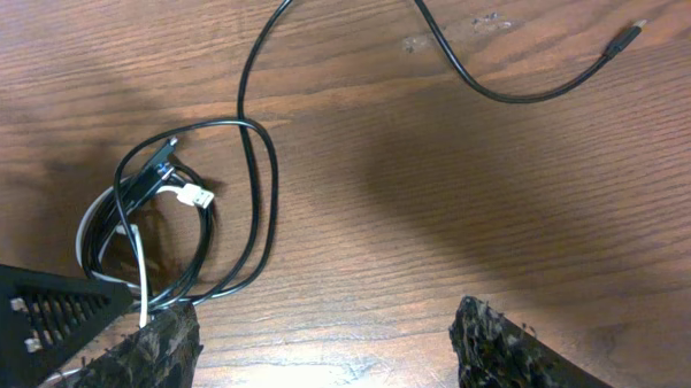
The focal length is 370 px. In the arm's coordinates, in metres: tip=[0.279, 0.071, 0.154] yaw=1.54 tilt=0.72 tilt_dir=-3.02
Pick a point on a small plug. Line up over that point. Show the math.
Small plug: at (620, 41)
Where the gripper would land: (353, 322)
Error right in the image ≈ 0.196 m
Error up in the image ≈ 0.194 m
Image right, in the arm's axes = (cos(yaw), sin(yaw)) = (cos(1.54), sin(1.54)) = (0.031, 1.000)
Image up, in the arm's axes = (-sin(yaw), cos(yaw)) = (-1.000, 0.031)
Move = error right × image right + error up × image up = 0.196 × (0.031, 1.000) + 0.194 × (-1.000, 0.031) = (-0.188, 0.202) m
Target = tip + move = (0.279, 0.071) + (-0.188, 0.202) = (0.091, 0.273) m
Length of the move = √((-0.188)² + 0.202²) = 0.276 m
Lined up before moving (within 0.02 m)? 0.276 ≥ 0.02, so no
